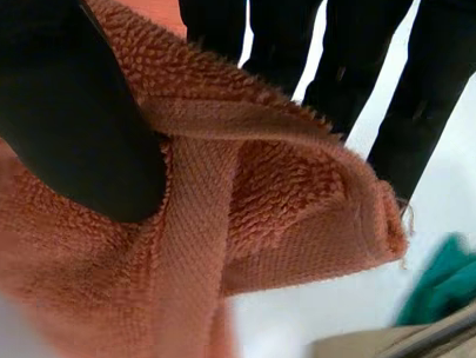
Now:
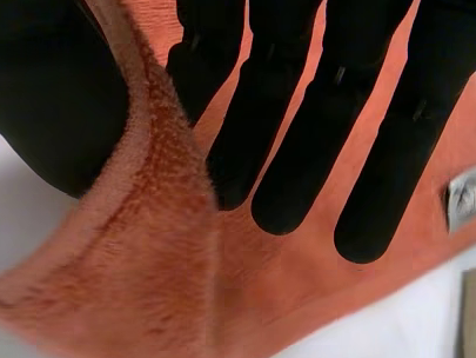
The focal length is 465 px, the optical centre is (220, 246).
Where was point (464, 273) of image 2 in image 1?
[314, 345]
